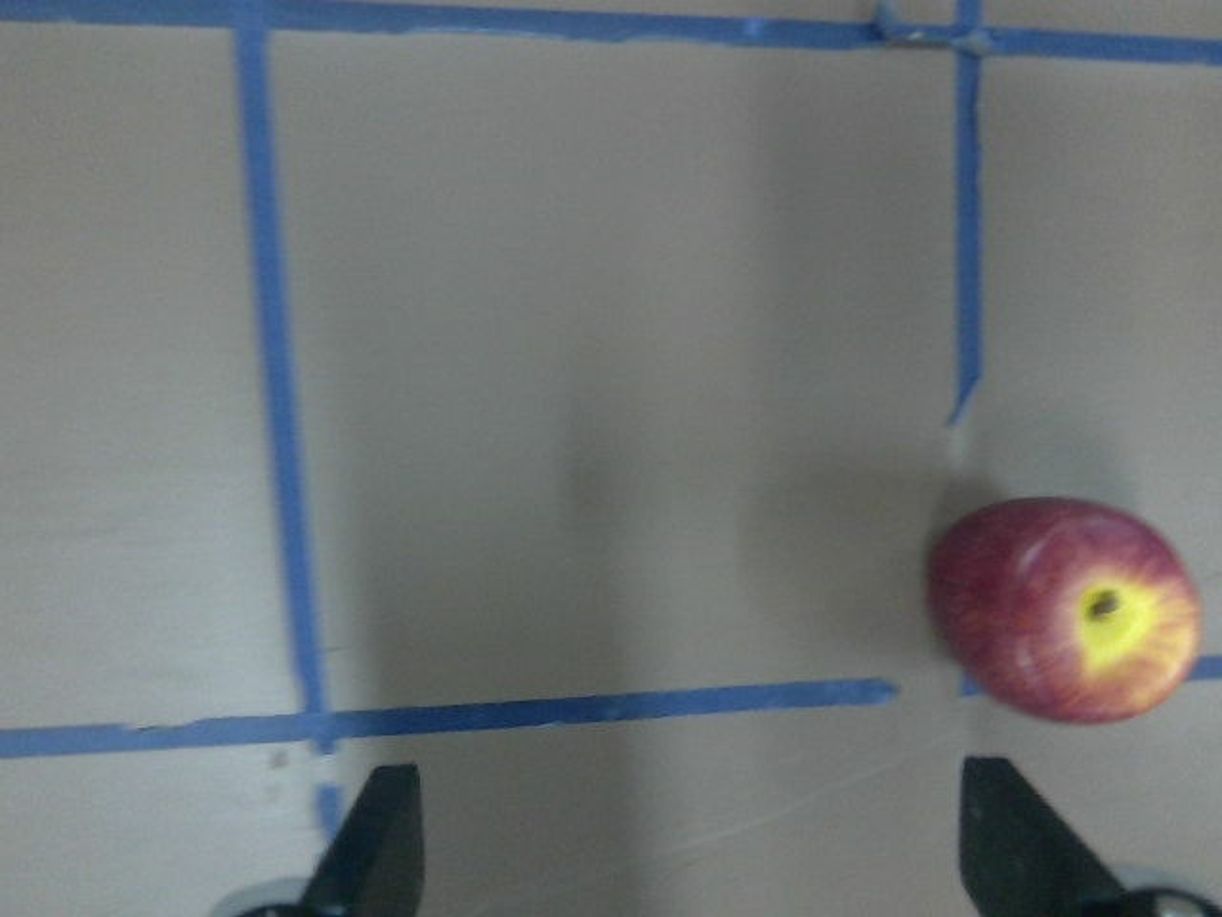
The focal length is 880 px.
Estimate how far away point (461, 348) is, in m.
0.313
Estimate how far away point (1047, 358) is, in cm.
32.9
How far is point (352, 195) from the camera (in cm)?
30.5
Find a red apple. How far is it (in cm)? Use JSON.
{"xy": [1062, 602], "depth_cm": 29.4}
